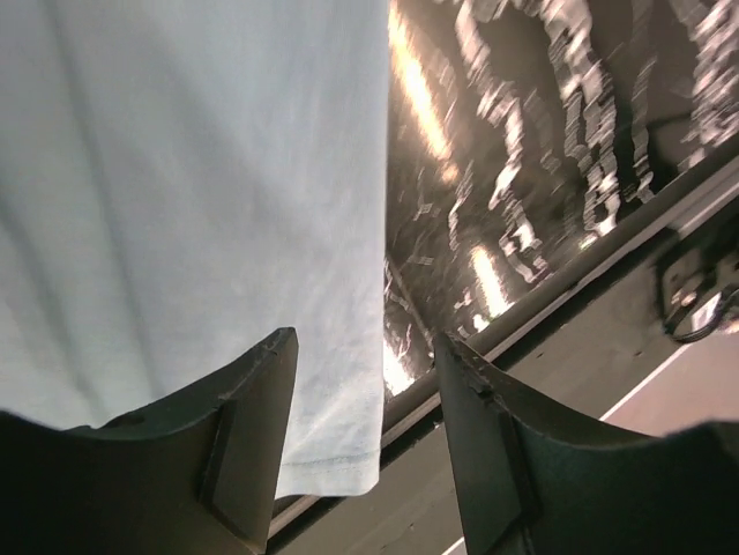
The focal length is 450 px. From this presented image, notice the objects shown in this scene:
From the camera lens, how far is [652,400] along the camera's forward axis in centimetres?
39.8

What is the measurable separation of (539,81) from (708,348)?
33.7 centimetres

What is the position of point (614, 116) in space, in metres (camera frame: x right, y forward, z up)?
(0.137, 0.250, 0.093)

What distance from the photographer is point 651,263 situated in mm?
318

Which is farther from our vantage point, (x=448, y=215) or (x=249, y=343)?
(x=448, y=215)

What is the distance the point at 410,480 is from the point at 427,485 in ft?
0.056

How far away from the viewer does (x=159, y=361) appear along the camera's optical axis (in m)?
0.189

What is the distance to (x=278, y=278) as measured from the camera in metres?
0.197

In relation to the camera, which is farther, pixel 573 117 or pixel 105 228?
pixel 573 117

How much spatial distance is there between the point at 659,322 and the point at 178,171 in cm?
35.8

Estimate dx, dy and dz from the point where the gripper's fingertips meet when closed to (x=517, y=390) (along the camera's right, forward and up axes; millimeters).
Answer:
(33, -55, -3)

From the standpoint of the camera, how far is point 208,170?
168 mm

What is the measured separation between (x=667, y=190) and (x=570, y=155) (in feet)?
0.332

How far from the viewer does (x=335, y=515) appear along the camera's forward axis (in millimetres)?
274

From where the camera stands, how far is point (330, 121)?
180 millimetres

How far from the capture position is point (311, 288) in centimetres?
20.5

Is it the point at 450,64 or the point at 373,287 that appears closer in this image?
the point at 450,64

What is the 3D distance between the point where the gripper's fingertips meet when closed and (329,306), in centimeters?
6.5

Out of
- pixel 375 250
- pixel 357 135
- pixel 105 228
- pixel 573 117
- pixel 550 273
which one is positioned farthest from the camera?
pixel 550 273

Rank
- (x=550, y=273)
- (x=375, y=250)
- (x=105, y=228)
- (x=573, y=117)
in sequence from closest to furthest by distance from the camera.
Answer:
(x=105, y=228), (x=375, y=250), (x=573, y=117), (x=550, y=273)

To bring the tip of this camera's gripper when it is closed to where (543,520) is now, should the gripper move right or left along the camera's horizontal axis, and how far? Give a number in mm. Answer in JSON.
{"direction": "right", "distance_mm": 26}

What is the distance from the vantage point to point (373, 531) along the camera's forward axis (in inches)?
11.59

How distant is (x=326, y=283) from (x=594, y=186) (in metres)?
0.172

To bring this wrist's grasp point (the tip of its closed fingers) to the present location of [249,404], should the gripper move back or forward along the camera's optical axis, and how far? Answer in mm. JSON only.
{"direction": "back", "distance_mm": 55}

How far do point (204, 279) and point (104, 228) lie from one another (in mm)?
41

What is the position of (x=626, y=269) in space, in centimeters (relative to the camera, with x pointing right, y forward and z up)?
(17.9, 31.4, 0.8)

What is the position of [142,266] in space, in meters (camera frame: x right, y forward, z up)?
(-0.088, 0.171, 0.006)
